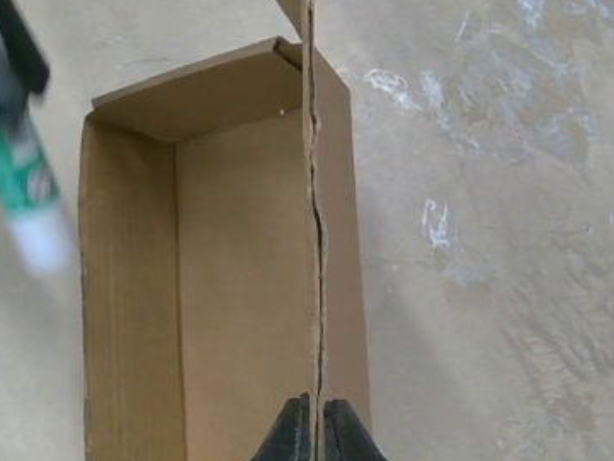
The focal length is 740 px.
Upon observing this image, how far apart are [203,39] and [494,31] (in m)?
0.150

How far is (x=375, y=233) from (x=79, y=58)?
0.177m

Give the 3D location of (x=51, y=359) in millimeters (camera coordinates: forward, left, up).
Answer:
(337, 116, -59)

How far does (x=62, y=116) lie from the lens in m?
0.374

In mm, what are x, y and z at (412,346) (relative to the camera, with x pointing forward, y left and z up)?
(333, -48, -53)

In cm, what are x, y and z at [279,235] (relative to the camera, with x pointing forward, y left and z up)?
(31.1, 1.1, -0.2)

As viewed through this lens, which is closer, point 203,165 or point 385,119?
point 203,165

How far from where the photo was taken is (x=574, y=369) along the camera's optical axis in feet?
1.076

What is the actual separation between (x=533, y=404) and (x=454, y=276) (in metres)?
0.067

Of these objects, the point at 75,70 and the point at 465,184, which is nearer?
the point at 465,184

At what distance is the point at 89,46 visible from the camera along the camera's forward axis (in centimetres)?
38.7

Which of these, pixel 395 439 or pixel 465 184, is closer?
pixel 395 439

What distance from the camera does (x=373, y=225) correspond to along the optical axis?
35.2 cm

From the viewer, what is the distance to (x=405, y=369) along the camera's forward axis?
33.0 cm

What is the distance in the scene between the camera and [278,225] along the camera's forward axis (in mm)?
312

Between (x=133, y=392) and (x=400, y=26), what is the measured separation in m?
0.225

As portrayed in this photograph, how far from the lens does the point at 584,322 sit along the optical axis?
33.5cm

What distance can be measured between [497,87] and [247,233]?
152 millimetres

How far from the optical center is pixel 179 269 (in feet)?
1.075

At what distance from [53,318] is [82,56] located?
0.447 ft

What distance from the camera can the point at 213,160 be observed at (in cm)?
32.8

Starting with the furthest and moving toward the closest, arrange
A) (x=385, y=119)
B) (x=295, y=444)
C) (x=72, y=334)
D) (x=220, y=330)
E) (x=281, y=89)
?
(x=385, y=119) > (x=72, y=334) > (x=220, y=330) > (x=281, y=89) > (x=295, y=444)

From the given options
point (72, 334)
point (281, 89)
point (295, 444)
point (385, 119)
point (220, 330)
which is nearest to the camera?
point (295, 444)
